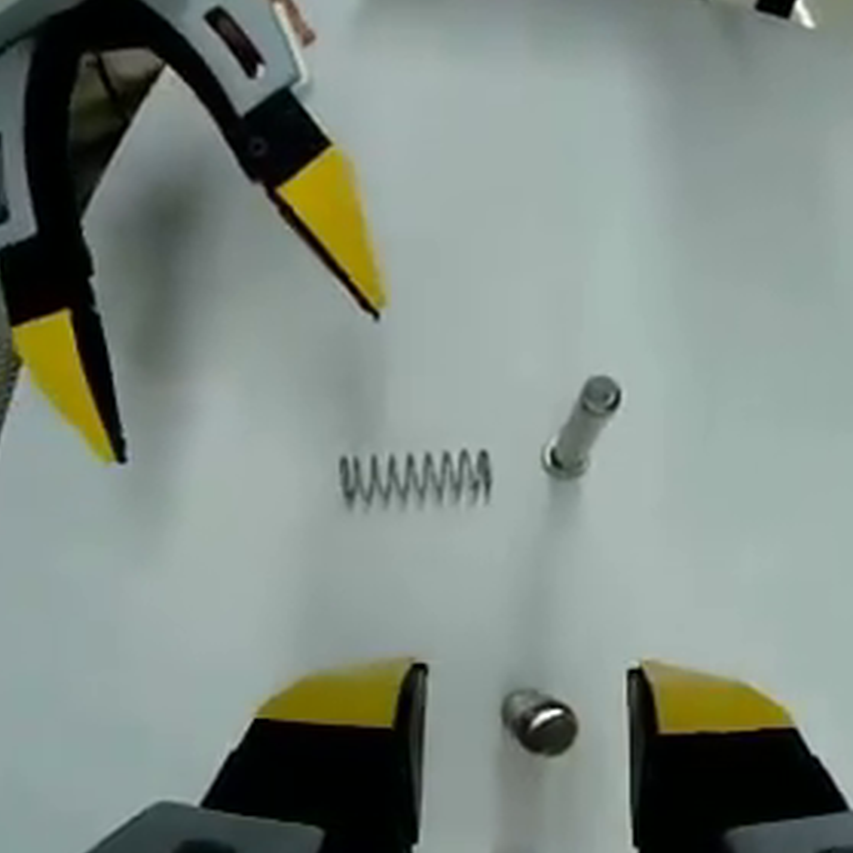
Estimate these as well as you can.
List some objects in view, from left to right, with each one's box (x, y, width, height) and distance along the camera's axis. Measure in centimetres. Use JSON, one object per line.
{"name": "metal spring", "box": [339, 449, 153, 59], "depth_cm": 22.7}
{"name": "metal bolt", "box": [501, 688, 77, 70], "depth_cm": 14.4}
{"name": "metal pin", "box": [544, 376, 80, 104], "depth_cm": 21.8}

